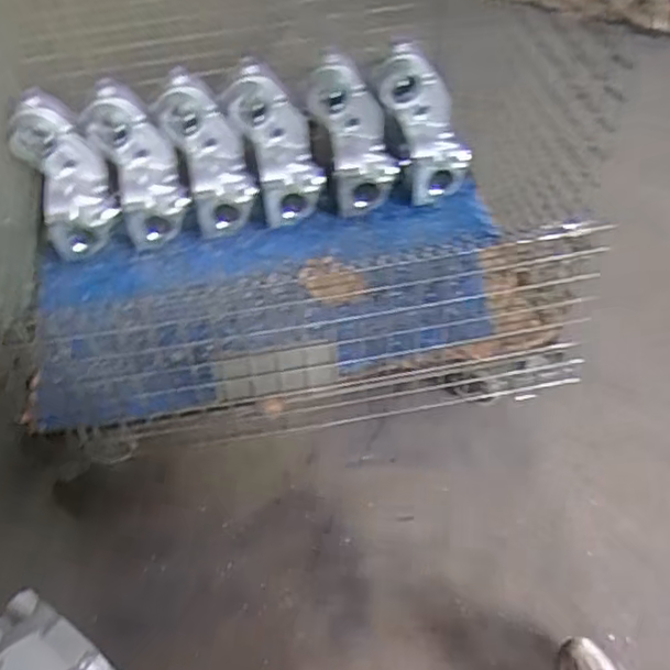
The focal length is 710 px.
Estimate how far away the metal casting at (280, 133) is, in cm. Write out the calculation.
Opposite edges: (246, 59), (304, 219)
Real span: about 41.7 cm
Span in the image = sqrt((304 - 246)^2 + (219 - 59)^2) = 170 px
Distance = focal length * real span / span in the image = 710 * 41.7 / 170 = 174.2 cm
